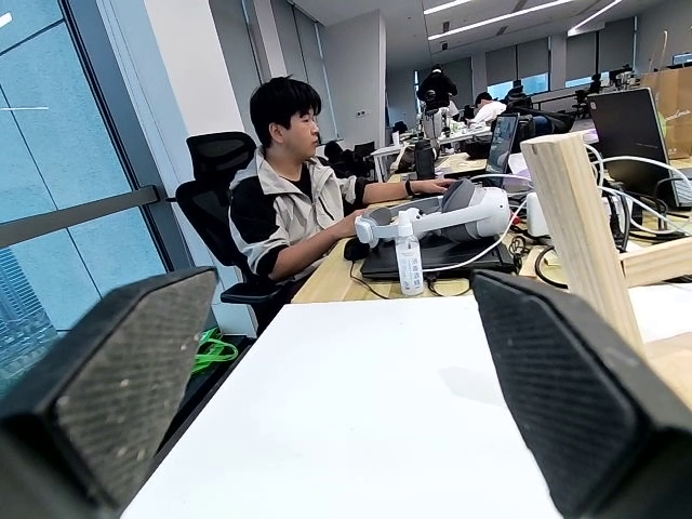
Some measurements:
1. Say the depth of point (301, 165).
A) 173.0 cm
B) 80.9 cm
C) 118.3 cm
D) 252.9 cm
C
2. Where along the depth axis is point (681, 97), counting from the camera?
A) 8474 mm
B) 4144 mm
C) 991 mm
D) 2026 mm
C
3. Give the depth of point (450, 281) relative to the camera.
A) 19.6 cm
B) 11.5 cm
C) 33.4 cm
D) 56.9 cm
D
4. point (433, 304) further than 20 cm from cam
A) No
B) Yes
B
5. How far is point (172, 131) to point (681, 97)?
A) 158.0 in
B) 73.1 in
B
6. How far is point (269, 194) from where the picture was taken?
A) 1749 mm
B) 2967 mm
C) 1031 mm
C
